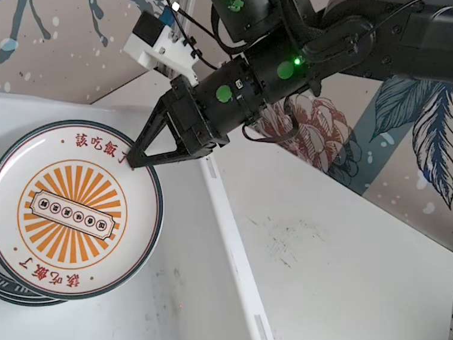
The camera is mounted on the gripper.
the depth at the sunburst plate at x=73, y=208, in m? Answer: I'd say 0.428 m.
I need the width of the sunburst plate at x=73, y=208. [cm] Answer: The sunburst plate at x=73, y=208: about 16.2 cm.
